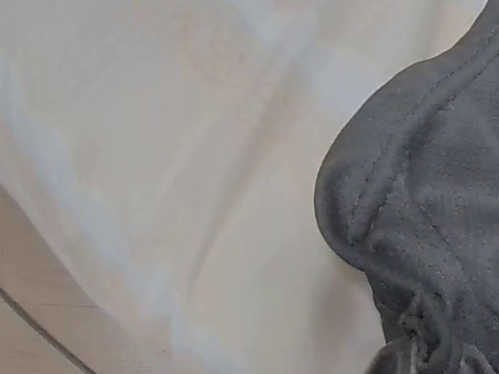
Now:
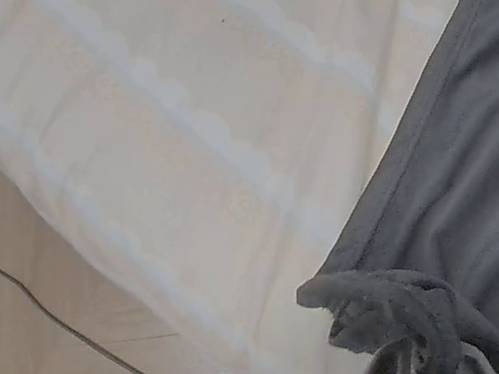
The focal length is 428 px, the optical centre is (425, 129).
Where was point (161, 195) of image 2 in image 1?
[82, 14]
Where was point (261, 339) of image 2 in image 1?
[198, 299]
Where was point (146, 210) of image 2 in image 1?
[52, 35]
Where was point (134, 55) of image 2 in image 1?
out of view
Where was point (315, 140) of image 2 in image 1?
out of view
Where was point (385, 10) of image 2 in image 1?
out of view
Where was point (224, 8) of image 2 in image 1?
out of view
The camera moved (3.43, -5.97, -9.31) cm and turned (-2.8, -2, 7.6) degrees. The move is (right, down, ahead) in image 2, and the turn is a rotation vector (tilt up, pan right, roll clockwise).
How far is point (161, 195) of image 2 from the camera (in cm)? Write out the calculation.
Match in image 1: (82, 14)
Lens distortion: too large to triangulate
Depth ~ 19.9 cm
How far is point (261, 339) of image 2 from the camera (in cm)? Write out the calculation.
Match in image 1: (198, 299)
Lens distortion: too large to triangulate
Depth ~ 19.1 cm
